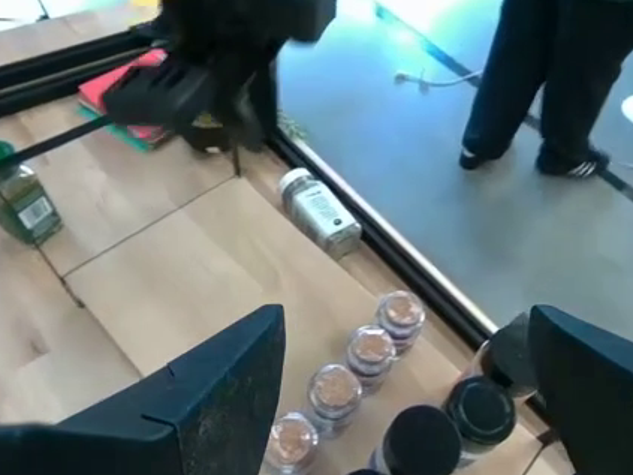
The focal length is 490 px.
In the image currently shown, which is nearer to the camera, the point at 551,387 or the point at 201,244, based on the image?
the point at 551,387

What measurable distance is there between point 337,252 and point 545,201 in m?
1.432

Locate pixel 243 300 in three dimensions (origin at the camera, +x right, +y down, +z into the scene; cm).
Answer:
(-6.6, 5.8, 45.4)

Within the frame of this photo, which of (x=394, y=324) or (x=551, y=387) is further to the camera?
(x=394, y=324)

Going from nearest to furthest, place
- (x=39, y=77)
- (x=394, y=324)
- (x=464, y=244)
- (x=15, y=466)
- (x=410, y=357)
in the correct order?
(x=15, y=466) → (x=394, y=324) → (x=410, y=357) → (x=39, y=77) → (x=464, y=244)

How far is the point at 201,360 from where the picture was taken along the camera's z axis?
79mm

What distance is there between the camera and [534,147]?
73.87 inches

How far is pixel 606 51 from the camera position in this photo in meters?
1.159

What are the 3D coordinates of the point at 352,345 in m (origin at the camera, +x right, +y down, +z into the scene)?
(0.029, 0.083, 0.369)

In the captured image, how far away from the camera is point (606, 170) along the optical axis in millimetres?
1813

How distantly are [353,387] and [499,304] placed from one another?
120.6cm

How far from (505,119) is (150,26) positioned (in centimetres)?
117.0

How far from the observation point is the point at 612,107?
2060mm

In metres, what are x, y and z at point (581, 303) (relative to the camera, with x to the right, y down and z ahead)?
(0.834, 0.207, 1.439)

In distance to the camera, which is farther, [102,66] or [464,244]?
[464,244]

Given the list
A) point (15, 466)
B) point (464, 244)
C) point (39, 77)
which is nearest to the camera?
point (15, 466)

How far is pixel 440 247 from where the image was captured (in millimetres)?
1552

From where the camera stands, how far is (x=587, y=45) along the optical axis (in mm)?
1168

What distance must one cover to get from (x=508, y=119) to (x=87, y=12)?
123.9 centimetres

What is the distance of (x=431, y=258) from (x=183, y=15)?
4.367ft

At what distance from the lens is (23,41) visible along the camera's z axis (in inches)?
28.56

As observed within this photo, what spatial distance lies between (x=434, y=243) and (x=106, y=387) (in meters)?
1.262

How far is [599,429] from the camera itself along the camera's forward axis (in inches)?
2.95
